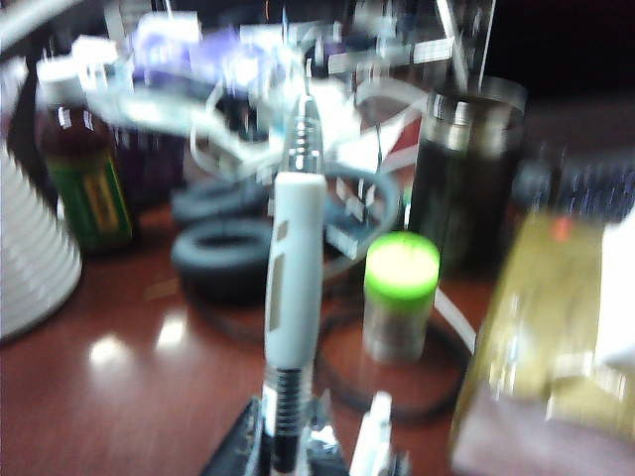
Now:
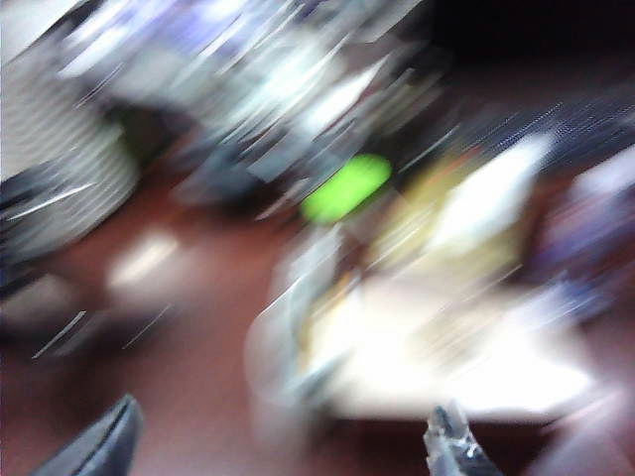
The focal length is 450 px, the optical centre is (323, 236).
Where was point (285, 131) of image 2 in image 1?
hidden
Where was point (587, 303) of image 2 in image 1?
out of view
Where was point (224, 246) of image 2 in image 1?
[220, 347]
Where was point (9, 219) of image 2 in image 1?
out of view
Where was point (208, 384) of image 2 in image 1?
out of view
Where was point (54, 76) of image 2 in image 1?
out of view
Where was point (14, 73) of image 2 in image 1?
out of view
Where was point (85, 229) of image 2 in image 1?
[21, 323]
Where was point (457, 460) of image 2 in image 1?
on the gripper
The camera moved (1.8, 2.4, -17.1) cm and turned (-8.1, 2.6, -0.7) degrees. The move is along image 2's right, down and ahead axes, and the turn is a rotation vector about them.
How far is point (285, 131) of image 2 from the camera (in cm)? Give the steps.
In image 1: hidden, so can't triangulate
Depth ~ 67.4 cm
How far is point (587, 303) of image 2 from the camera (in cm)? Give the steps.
In image 1: out of view, so can't triangulate
Depth ~ 43.2 cm
